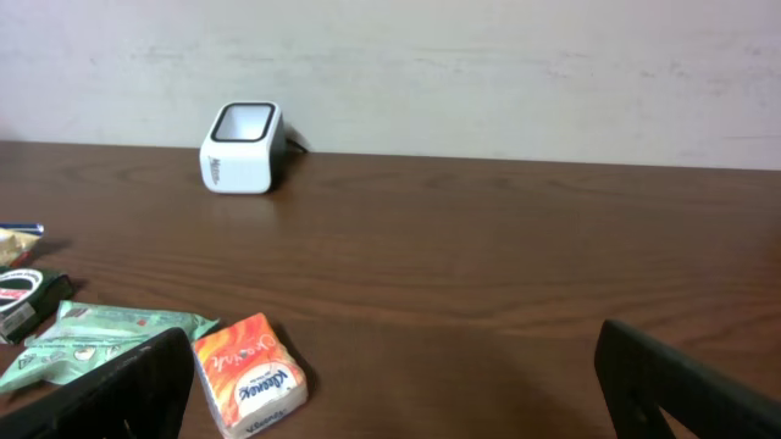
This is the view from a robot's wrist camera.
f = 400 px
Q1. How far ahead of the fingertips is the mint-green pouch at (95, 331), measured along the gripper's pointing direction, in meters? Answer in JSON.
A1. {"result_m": 0.145}

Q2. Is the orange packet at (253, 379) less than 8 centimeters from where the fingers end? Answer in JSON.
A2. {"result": false}

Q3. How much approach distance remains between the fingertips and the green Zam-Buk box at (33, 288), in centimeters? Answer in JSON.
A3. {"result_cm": 19.1}

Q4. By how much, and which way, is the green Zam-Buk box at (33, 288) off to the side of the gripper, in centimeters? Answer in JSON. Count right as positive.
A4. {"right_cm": -28.7}

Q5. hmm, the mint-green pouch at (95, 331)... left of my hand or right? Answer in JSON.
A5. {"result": "left"}

